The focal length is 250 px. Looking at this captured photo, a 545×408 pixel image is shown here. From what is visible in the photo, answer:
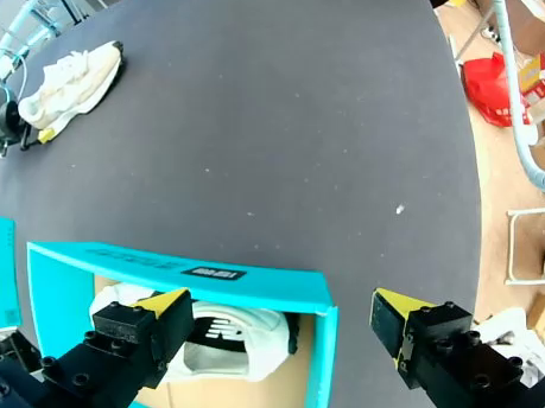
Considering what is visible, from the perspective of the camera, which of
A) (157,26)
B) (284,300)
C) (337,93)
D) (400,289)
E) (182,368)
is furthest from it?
(157,26)

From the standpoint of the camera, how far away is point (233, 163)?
12.76 inches

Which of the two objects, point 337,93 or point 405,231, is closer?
point 405,231

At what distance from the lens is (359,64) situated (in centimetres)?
31.7

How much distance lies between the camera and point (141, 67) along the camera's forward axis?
1.232ft

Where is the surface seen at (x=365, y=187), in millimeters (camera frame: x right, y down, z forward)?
(115, -20, 297)

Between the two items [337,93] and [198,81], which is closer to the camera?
[337,93]

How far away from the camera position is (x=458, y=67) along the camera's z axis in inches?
40.99

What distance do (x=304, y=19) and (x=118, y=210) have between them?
1.438 feet

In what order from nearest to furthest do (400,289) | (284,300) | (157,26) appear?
(284,300) → (400,289) → (157,26)

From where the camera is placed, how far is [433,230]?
27.7cm

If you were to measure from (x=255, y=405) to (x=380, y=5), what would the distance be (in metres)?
0.70

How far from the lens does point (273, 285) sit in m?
0.21

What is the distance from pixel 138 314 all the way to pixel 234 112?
31.1cm

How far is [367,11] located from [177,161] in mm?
416

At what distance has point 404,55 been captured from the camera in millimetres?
309

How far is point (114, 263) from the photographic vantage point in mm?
213

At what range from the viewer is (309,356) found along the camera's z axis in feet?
0.91

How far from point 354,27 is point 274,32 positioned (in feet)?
0.44

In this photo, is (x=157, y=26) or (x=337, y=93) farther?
(x=157, y=26)

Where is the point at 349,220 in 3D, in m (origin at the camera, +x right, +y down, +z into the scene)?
(0.094, 0.020, 0.295)

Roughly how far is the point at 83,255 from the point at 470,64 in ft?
5.90

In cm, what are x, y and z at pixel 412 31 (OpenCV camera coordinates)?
(24.2, -30.2, 31.1)
